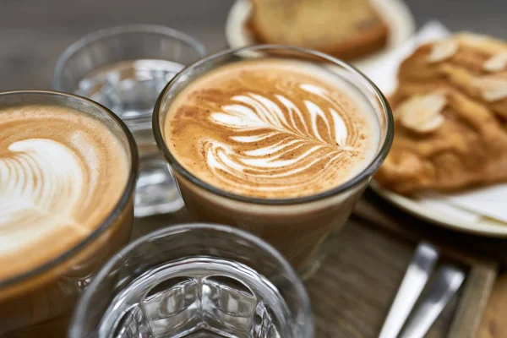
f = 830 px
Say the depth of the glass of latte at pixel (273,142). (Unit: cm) 30.9 cm
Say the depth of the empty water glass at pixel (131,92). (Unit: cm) 42.4 cm
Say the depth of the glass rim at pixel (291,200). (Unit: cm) 27.5 cm
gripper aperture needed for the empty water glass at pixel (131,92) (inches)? 3.1 in
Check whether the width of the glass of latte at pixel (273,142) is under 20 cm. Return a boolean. true
